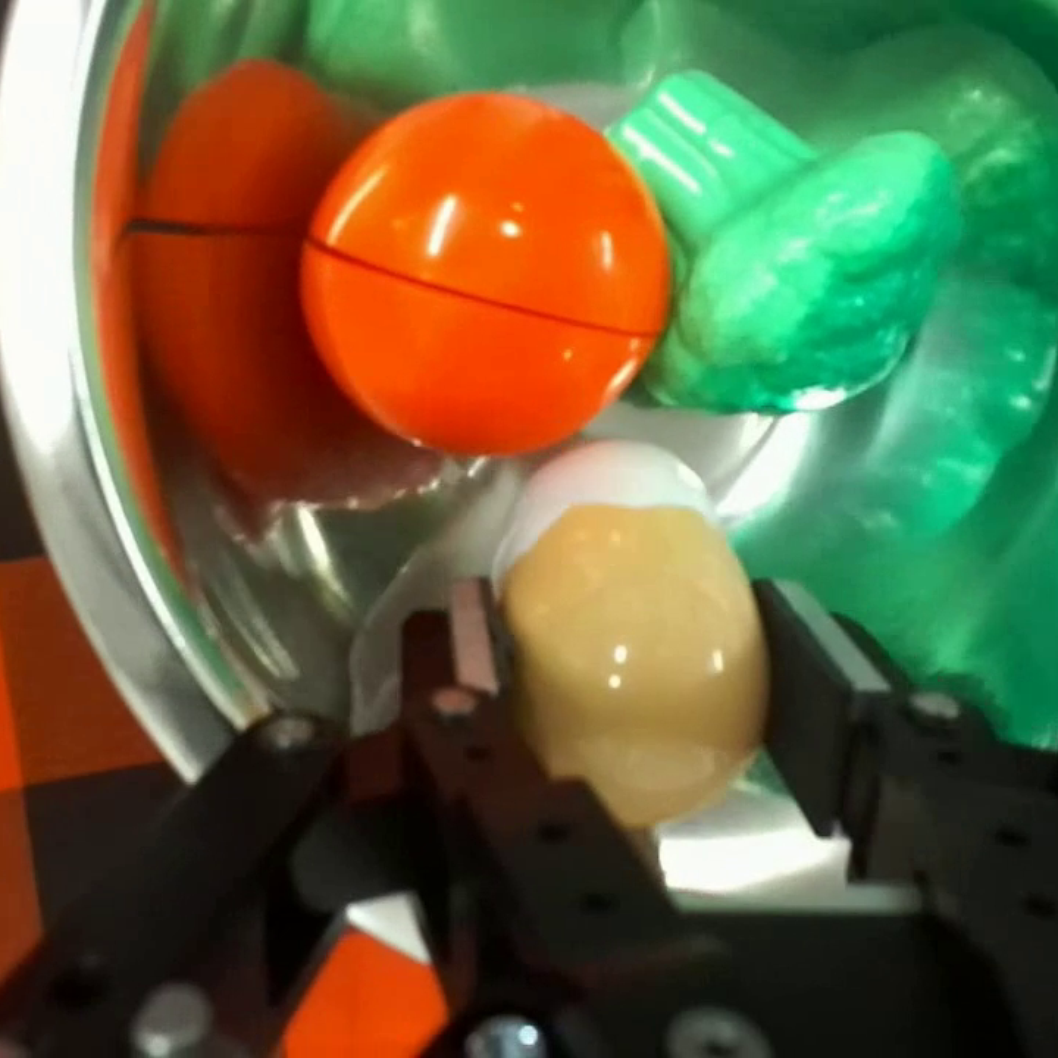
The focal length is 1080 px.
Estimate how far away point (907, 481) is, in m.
0.20
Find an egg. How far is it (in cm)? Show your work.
Pixel: (626, 592)
Opposite edges: (514, 650), (758, 614)
Size in pixels = sqrt((758 - 514)^2 + (650 - 614)^2) = 247 px
Physical size: about 3.5 cm
Distance from the camera = focal length * physical size / size in pixels = 1080 * 3.5 / 247 = 15.3 cm
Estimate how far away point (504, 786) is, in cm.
10.7
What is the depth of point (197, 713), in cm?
14.0
